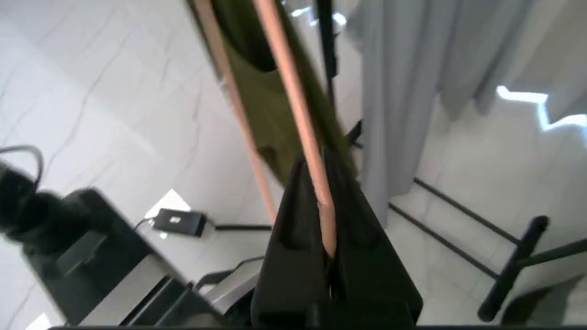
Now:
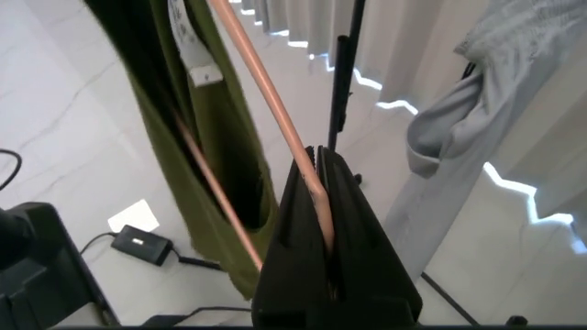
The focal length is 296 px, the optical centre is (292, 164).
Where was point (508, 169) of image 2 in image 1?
[513, 80]
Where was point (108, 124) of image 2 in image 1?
[120, 122]
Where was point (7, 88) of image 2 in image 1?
[22, 109]
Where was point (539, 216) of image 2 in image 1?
[550, 121]
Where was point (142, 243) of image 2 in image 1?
[179, 220]
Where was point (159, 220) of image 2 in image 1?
[187, 201]
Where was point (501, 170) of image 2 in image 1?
[508, 84]
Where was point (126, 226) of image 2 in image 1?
[161, 210]
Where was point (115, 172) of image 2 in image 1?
[138, 164]
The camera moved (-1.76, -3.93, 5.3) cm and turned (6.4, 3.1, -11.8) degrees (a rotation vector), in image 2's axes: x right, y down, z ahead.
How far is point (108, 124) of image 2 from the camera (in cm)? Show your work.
Match in image 1: (120, 122)
Lens distortion: small
With the camera's turn undone = (120, 122) rotated by (-6.4, -3.1, 11.8) degrees = (110, 118)
Parallax in y = 118 - 124 = -6 px, too small to triangulate
Depth ≈ 145.1 cm
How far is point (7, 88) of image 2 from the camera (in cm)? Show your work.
Match in image 1: (22, 109)
Lens distortion: too large to triangulate
Depth ≈ 159.9 cm
